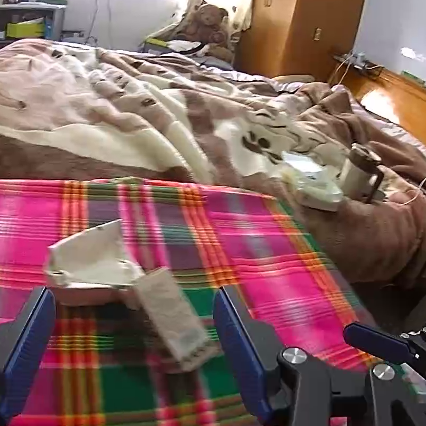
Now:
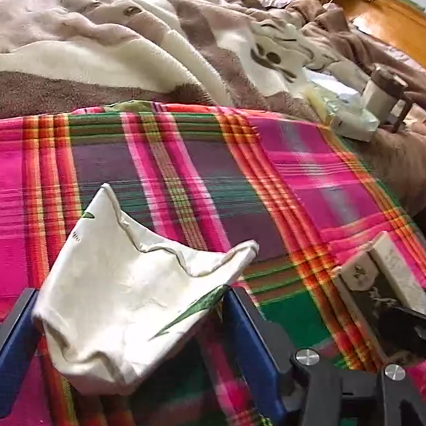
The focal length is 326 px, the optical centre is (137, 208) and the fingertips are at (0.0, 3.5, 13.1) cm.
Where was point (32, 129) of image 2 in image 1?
[65, 188]
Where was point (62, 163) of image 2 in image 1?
[81, 208]
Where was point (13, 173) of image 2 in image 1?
[53, 210]
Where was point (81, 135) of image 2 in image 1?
[93, 194]
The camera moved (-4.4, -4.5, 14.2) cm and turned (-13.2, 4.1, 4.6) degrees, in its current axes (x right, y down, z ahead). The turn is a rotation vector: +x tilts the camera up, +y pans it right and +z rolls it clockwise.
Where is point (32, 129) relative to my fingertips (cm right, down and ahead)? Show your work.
In image 1: (65, 188)
Lens distortion: too large to triangulate
Depth ≈ 20.0 cm
Right of the camera ≈ -6.8 cm
Down from the camera ≈ -5.1 cm
From the fingertips = (right, down, depth) − fingertips = (-6.8, -5.1, 20.0) − (0.0, 3.5, 13.1) = (-6.8, -8.6, 6.9) cm
If I closed now, would that point be between the fingertips? no
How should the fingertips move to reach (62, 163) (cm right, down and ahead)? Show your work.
In image 1: (81, 208)
Lens distortion: small
With the camera's turn undone = (81, 208) rotated by (13.2, -4.1, -4.6) degrees = (52, 137)
Disparity in y = 137 − 163 = -26 px
Pixels from centre = 137 − 208 = -71 px
Depth = (focal length × move down − pixels from centre × move ahead) ÷ disparity = (326 × (-4.5) − (-71) × 14.2) ÷ (-26) = (-1467 − (-1008.2)) ÷ (-26) = -458.8 ÷ (-26) = 17.6 cm
Right of the camera = (x − centre x) × depth ÷ focal length = (62 − 137) × 17.6 ÷ 326 = -4.0 cm
Down from the camera = (y − centre y) × depth ÷ focal length = (163 − 208) × 17.6 ÷ 326 = -2.4 cm
From the fingertips = (right, down, depth) − fingertips = (-4.0, -2.4, 17.6) − (0.0, 3.5, 13.1) = (-4.0, -5.9, 4.5) cm
If I closed now, would that point be between the fingertips? no
